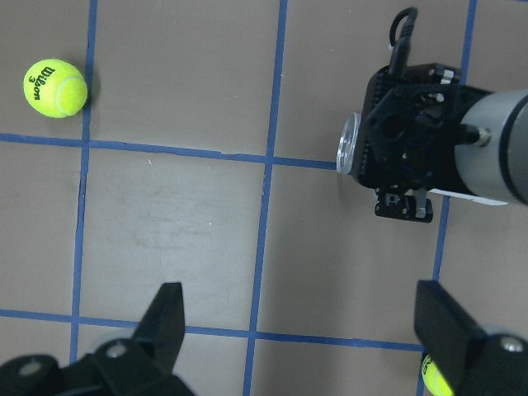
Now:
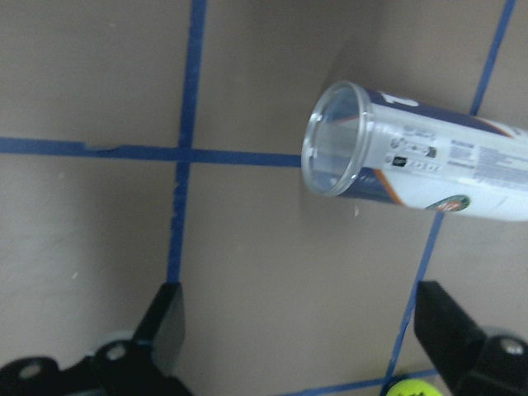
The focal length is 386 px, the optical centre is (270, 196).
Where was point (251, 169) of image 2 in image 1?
[307, 169]
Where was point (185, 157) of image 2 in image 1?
[269, 161]
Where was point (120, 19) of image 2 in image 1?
[242, 92]
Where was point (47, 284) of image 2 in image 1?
[192, 230]
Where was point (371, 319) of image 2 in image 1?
[401, 291]
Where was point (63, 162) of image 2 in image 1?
[209, 161]
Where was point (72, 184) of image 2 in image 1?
[212, 173]
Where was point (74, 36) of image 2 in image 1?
[221, 100]
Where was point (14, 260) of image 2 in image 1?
[179, 213]
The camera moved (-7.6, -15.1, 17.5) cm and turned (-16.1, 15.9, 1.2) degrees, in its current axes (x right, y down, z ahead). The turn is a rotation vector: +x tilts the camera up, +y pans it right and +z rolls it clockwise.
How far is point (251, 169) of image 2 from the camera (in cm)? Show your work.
In image 1: (307, 169)
Lens distortion: small
With the camera's turn undone = (307, 169) rotated by (16.1, -15.9, -1.2) degrees = (195, 53)
Parallax in y = 53 - 169 = -116 px
Pixels from centre = 53 - 196 = -143 px
Depth = (focal length * move down - pixels from centre * move ahead) / parallax = (386 * (-15.1) - (-143) * 17.5) / (-116) = (-5828.6 - (-2502.5)) / (-116) = -3326.1 / (-116) = 28.7 cm
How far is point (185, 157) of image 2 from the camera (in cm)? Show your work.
In image 1: (269, 161)
Lens distortion: small
With the camera's turn undone = (269, 161) rotated by (16.1, -15.9, -1.2) degrees = (152, 42)
Parallax in y = 42 - 157 = -115 px
Pixels from centre = 42 - 196 = -154 px
Depth = (focal length * move down - pixels from centre * move ahead) / parallax = (386 * (-15.1) - (-154) * 17.5) / (-115) = (-5828.6 - (-2695)) / (-115) = -3133.6 / (-115) = 27.2 cm
